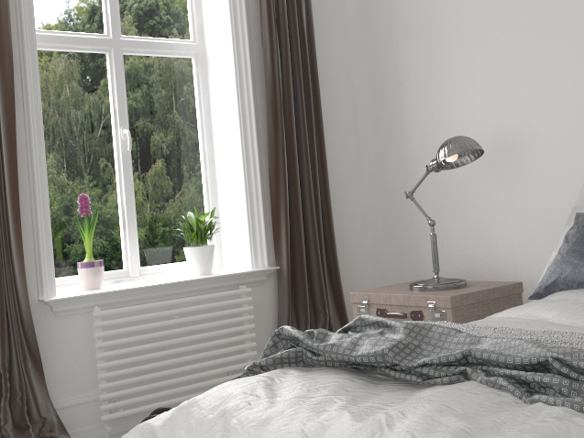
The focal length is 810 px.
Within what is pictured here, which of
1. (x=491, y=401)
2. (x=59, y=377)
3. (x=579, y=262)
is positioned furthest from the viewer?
(x=59, y=377)

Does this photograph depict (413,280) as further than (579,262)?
Yes

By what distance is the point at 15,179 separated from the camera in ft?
11.7

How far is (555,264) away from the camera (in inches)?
125

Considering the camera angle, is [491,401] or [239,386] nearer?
[491,401]

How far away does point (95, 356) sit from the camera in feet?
12.4

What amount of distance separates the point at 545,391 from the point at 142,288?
97.3 inches

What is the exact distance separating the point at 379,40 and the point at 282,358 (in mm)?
2798

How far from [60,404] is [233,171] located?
155cm

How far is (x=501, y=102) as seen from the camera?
4091 mm

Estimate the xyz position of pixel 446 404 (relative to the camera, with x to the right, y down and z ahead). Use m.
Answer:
(0.34, 0.40, 1.79)

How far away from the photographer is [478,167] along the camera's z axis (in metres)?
4.24

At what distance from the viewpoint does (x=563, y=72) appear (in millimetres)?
3799

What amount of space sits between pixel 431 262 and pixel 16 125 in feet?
7.56

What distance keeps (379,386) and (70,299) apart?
1.99m

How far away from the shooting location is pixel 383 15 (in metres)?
4.68

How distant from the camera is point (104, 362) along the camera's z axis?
3.80 meters

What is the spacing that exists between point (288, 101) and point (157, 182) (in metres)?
0.86

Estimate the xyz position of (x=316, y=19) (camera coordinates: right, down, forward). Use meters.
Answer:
(0.15, -1.19, 4.80)

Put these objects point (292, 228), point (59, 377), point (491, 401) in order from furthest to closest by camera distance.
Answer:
point (292, 228) → point (59, 377) → point (491, 401)

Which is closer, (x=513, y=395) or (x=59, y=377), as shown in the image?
(x=513, y=395)

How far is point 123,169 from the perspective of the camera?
4344 millimetres

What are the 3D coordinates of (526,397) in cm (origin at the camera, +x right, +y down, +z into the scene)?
(52, 39, 182)
